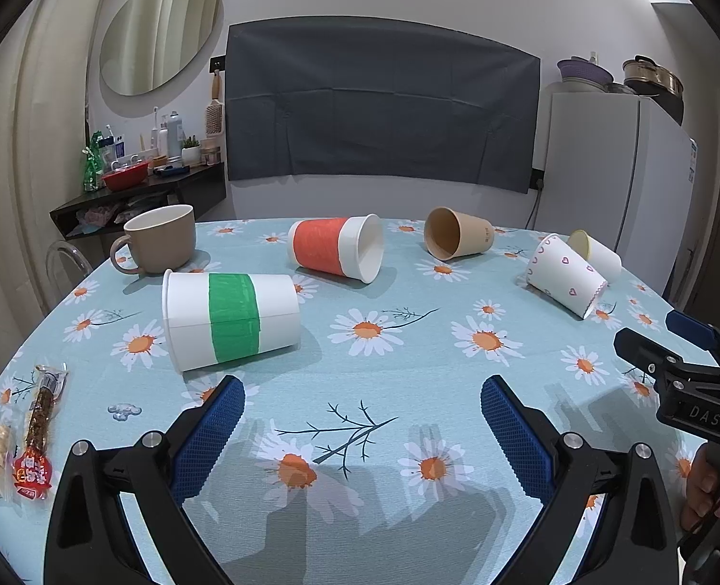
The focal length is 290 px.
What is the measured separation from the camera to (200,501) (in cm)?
10.6

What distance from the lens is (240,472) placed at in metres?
0.127

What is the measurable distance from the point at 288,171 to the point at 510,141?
0.842 m

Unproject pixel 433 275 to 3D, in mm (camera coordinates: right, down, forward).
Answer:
(86, -20, 338)

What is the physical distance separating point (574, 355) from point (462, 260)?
0.670ft

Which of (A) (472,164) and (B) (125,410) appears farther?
(A) (472,164)

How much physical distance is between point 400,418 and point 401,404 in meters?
0.011

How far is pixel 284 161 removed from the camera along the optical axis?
0.920 m

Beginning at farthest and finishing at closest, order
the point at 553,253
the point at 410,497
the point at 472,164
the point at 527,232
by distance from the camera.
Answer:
the point at 472,164 > the point at 527,232 > the point at 553,253 > the point at 410,497

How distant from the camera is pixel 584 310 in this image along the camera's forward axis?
25.3cm

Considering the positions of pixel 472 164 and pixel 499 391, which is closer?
pixel 499 391

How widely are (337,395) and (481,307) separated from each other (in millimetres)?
177

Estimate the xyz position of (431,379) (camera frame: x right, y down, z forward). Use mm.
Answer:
(51, 61, 198)

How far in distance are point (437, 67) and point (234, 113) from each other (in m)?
0.719

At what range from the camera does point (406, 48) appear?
73.1 cm

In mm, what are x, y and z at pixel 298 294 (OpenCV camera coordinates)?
(-60, 2, 286)

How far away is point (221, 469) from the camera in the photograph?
126 mm

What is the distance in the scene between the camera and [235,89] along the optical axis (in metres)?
0.765

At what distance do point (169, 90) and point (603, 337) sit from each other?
133.8cm

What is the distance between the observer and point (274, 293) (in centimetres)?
18.9

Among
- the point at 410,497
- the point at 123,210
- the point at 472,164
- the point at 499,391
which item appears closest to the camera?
the point at 499,391

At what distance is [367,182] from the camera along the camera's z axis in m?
0.981

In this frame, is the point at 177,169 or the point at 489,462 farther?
the point at 177,169
